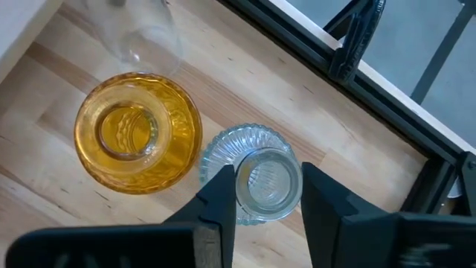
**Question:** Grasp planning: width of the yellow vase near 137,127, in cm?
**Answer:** About 6.7 cm

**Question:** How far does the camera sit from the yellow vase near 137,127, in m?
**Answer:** About 0.128 m

